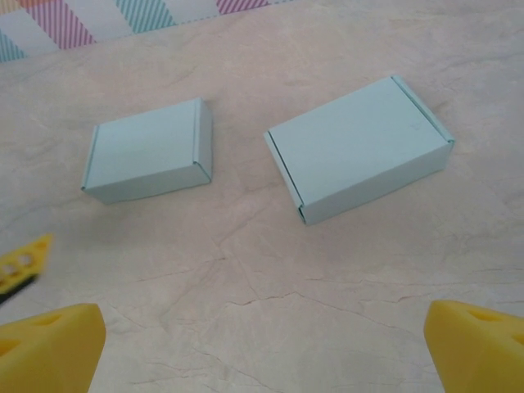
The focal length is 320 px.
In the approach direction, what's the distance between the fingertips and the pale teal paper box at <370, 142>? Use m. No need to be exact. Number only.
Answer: 0.23
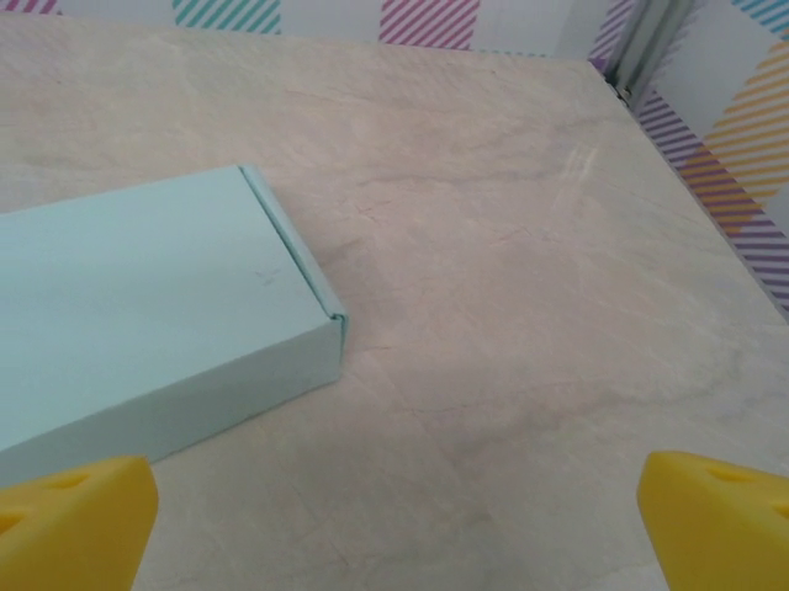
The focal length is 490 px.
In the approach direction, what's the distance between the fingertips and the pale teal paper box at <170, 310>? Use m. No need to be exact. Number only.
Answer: 0.08
